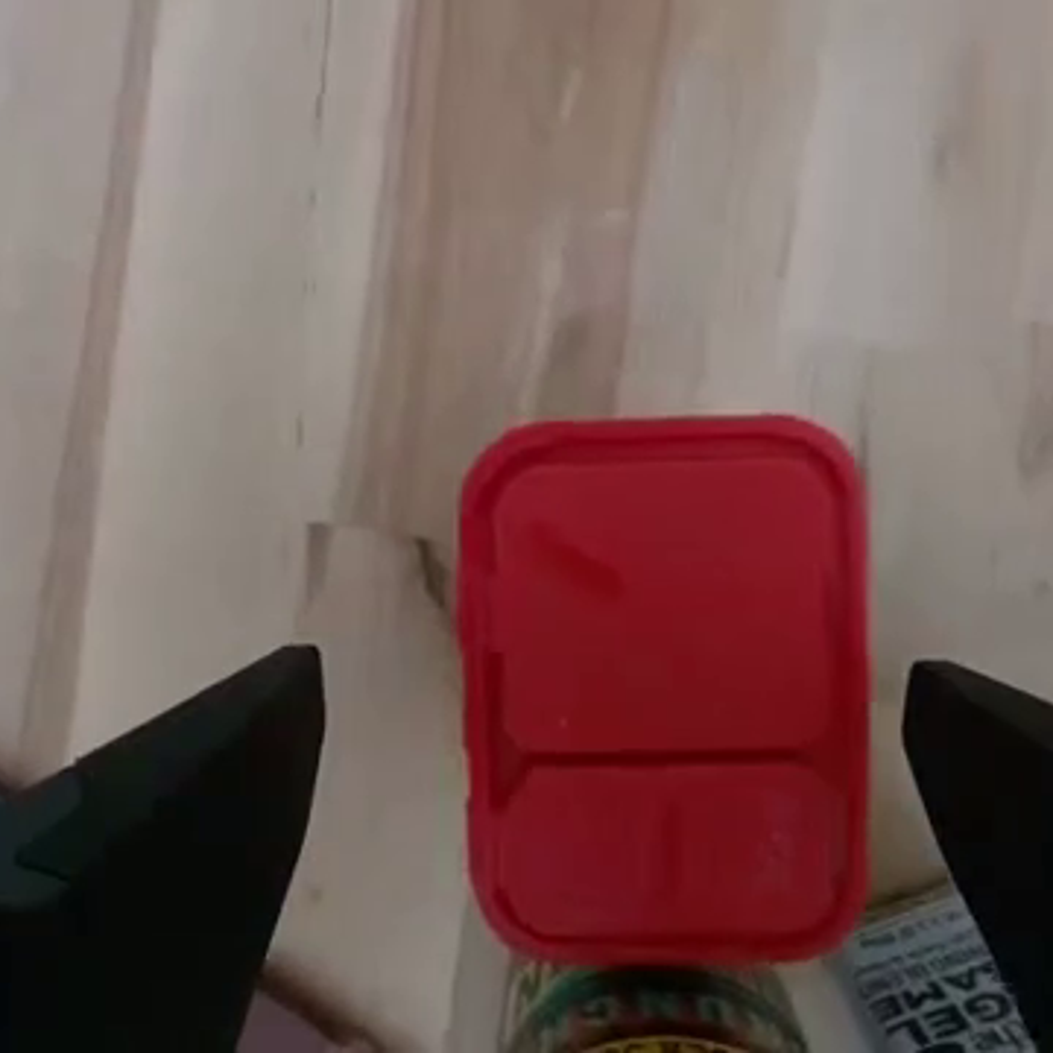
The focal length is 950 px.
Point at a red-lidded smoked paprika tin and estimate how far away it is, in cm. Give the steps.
Position in the image: (659, 571)
Opposite edges: (658, 423), (668, 961)
Span in the image = √((668 − 658)² + (961 − 423)²) = 538 px
Physical span ≈ 6.4 cm
Depth = focal length × physical span ÷ span in the image = 950 × 6.4 ÷ 538 = 11.3 cm
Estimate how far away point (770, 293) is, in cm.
18.6
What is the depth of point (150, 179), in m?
0.19
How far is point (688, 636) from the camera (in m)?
0.11
